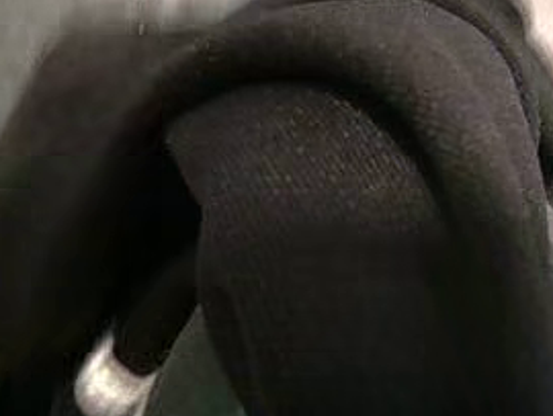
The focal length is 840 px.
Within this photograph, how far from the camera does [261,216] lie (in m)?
0.063

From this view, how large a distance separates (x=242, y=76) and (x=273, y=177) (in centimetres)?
1.2

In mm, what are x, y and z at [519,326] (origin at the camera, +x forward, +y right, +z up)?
(59, 17, -8)

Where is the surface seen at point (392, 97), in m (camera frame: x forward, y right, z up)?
(0.062, 0.009, 0.008)

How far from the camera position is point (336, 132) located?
6.4cm

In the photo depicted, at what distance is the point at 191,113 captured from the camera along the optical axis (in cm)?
7.4

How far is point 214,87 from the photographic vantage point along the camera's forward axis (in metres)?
0.074

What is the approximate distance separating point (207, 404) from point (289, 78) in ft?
0.087

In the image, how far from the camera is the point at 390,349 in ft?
0.195

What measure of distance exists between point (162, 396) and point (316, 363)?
0.061 feet

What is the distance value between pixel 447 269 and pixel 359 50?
0.018m

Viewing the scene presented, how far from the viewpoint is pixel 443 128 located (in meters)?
0.061

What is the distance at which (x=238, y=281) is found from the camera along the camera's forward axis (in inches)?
2.46

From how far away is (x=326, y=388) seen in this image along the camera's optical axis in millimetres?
59

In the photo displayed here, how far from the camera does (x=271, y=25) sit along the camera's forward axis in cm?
7.1

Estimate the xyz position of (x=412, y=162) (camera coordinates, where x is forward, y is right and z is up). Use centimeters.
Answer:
(6.1, 1.0, 0.3)

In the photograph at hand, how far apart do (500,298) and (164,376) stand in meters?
0.031

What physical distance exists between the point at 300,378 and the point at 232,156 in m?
0.018
